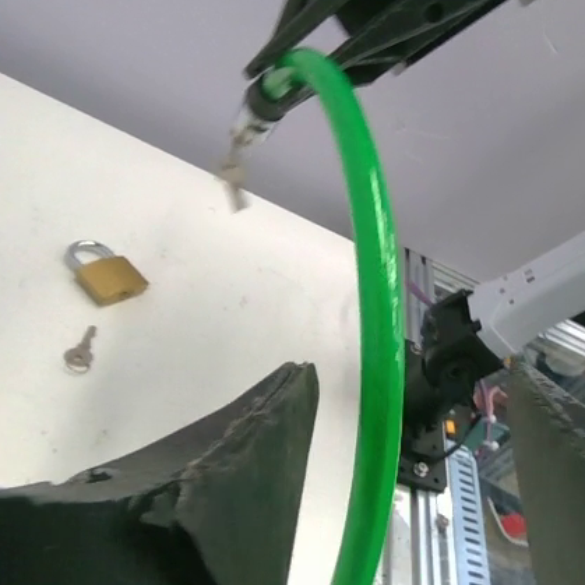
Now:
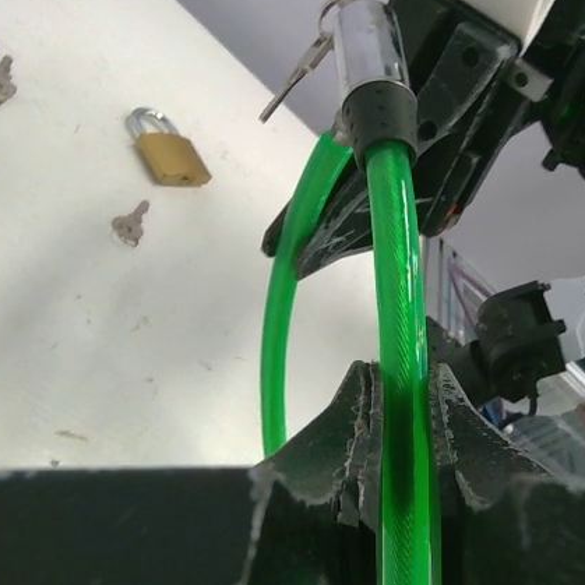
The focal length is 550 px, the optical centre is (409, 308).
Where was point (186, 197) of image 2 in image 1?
[129, 308]
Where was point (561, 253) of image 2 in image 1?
[523, 231]
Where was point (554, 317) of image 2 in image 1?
[473, 318]
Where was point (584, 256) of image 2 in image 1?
[546, 227]
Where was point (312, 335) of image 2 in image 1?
hidden
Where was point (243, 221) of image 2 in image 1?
[186, 310]
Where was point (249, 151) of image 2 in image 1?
[187, 240]
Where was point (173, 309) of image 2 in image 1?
[129, 414]
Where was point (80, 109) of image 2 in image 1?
[21, 265]
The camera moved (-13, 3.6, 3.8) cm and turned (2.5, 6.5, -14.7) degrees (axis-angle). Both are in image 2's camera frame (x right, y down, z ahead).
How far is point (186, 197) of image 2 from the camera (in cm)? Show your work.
Match in image 1: (129, 308)
Lens distortion: small
With the camera's turn undone = (129, 308) rotated by (-2.5, -6.5, 14.7) degrees = (53, 249)
Disparity in x = 53 - 186 = -133 px
Pixels from centre = 53 - 409 = -356 px
Depth = (focal length * move right - pixels from centre * move ahead) / disparity = (550 * (-13) - (-356) * 3.8) / (-133) = (-7150 - (-1352.8)) / (-133) = -5797.2 / (-133) = 43.6 cm
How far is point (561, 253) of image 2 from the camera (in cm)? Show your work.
Match in image 1: (523, 231)
Lens distortion: small
With the camera's turn undone = (523, 231) rotated by (-2.5, -6.5, 14.7) degrees = (472, 279)
Disparity in x = 472 - 561 = -89 px
Pixels from centre = 472 - 409 = 63 px
Depth = (focal length * move right - pixels from centre * move ahead) / disparity = (550 * (-13) - 63 * 3.8) / (-89) = (-7150 - 239.4) / (-89) = -7389.4 / (-89) = 83.0 cm
